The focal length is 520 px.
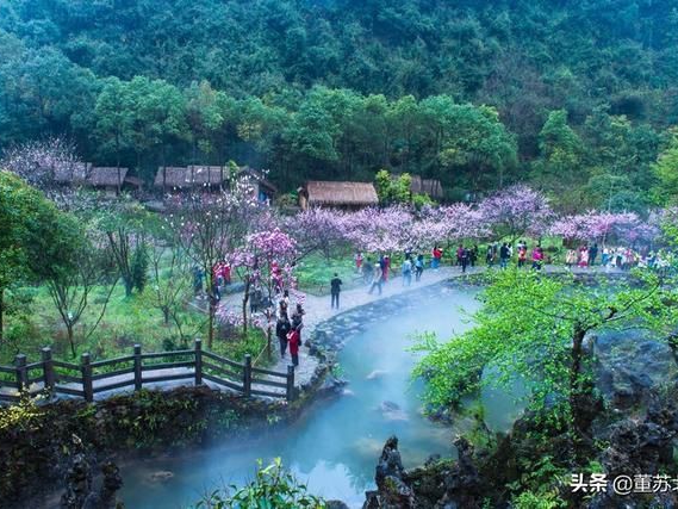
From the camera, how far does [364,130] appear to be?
148 ft

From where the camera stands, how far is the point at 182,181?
38.8 m

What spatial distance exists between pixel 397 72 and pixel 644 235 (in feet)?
118

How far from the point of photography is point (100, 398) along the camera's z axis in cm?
1192

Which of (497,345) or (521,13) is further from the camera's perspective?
(521,13)

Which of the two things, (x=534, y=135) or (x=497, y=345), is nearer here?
(x=497, y=345)

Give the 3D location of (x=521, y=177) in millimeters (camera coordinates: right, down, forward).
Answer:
(16369, -6961, 47543)

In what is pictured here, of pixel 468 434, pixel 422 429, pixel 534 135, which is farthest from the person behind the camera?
pixel 534 135

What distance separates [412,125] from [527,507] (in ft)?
135

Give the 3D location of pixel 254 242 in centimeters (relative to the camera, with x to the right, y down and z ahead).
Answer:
(-292, -41, 1796)

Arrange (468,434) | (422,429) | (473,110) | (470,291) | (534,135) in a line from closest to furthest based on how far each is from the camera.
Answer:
(468,434) < (422,429) < (470,291) < (473,110) < (534,135)

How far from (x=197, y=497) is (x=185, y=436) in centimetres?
163

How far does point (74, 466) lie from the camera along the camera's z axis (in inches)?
284

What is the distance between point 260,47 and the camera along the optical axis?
58.7 m

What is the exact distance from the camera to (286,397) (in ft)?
45.0

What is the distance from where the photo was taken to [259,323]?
58.4ft

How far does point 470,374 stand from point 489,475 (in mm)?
2499

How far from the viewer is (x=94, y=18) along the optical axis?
56225mm

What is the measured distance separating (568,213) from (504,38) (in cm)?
4325

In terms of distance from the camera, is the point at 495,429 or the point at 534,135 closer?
the point at 495,429

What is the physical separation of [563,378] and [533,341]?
1165 mm

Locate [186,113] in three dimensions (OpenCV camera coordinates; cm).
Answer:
(-1240, -1142, 4225)

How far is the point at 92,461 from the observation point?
9740mm
